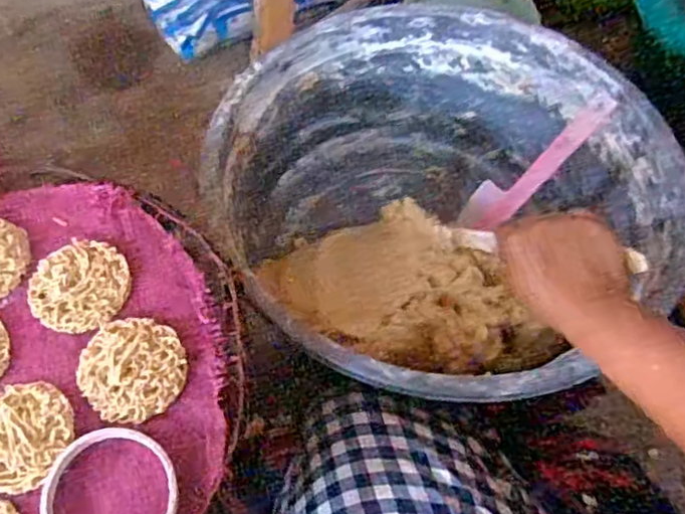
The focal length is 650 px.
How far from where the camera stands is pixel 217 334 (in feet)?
1.52

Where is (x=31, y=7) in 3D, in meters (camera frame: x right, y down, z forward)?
(-0.431, -0.345, 0.832)

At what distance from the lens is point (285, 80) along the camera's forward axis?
695 millimetres

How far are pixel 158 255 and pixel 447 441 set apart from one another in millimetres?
260

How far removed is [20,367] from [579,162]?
0.58 metres

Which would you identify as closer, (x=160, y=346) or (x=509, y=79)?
(x=160, y=346)

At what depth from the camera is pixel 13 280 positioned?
465mm

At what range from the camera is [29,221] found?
49.0 centimetres

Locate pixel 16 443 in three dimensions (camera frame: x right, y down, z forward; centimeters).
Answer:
(-22.1, 12.6, 40.2)

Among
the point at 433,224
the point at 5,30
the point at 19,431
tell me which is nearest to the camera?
the point at 19,431

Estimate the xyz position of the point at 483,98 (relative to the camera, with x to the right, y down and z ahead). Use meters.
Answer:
(0.149, -0.176, 0.769)

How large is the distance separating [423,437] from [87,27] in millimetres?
741

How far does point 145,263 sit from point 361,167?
407 millimetres

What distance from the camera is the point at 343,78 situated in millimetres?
740

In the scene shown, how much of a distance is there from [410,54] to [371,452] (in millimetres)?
449

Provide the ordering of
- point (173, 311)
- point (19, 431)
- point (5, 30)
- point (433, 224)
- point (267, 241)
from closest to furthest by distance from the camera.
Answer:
point (19, 431), point (173, 311), point (433, 224), point (267, 241), point (5, 30)

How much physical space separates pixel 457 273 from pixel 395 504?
24.5cm

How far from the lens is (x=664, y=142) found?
64.1 cm

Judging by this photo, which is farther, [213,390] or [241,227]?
[241,227]

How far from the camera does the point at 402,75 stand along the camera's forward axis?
0.76 m

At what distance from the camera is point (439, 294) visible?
0.62 m

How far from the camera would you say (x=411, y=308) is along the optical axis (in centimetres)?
60.3

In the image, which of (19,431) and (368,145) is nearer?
(19,431)
